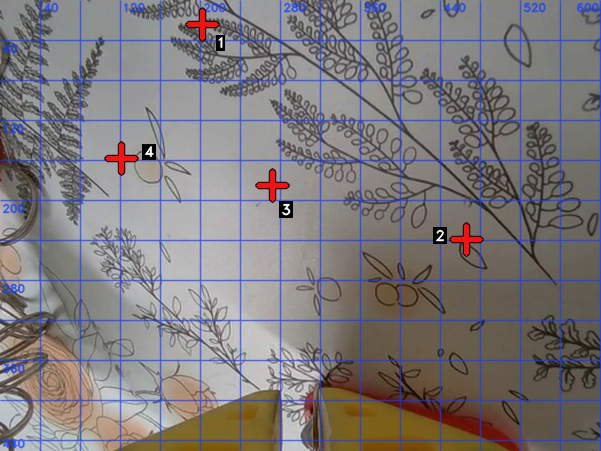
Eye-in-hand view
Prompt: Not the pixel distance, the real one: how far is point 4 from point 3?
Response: 4.2 cm.

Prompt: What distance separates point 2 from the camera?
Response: 8.5 cm.

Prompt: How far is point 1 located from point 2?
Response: 6.8 cm.

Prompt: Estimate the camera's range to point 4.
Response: 11.1 cm.

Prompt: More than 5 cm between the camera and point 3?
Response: Yes.

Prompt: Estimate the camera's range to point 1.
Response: 9.3 cm.

